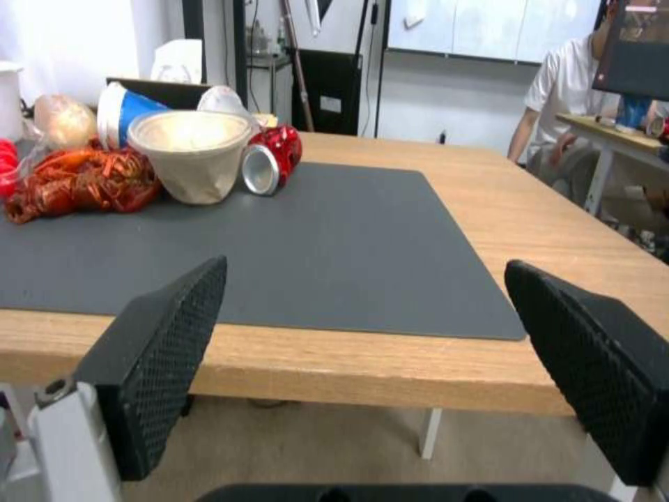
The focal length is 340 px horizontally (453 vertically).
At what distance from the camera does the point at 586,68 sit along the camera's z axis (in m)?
1.555

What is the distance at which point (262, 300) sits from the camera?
0.282 metres

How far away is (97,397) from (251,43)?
73.72 inches

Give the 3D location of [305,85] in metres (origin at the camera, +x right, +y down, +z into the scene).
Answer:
(-0.242, -0.982, 2.650)

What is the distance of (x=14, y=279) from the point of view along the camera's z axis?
28.2 centimetres

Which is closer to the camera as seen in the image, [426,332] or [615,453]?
[615,453]

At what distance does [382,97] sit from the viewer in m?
2.791

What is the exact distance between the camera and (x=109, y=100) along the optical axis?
0.503 metres

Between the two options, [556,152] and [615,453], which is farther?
[556,152]

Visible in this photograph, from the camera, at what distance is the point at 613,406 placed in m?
0.076

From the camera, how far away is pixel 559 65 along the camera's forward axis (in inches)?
63.45

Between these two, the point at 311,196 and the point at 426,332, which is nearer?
the point at 426,332

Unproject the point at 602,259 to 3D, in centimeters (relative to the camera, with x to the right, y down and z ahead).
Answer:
(30.0, 0.5, 37.9)

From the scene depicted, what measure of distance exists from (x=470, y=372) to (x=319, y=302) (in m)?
0.122

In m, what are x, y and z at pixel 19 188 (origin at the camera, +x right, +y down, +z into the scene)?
(-0.335, -0.051, 0.355)

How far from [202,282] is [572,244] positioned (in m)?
0.446

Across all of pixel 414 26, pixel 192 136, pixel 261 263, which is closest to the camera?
pixel 261 263

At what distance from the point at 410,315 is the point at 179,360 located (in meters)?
0.218

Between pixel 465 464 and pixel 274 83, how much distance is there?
153.4 centimetres

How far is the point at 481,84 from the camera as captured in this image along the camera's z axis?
2785 millimetres

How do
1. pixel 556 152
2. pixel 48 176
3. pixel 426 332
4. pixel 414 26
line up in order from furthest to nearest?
pixel 414 26 → pixel 556 152 → pixel 48 176 → pixel 426 332

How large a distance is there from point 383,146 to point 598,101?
1398 millimetres

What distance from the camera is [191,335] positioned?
0.092 metres
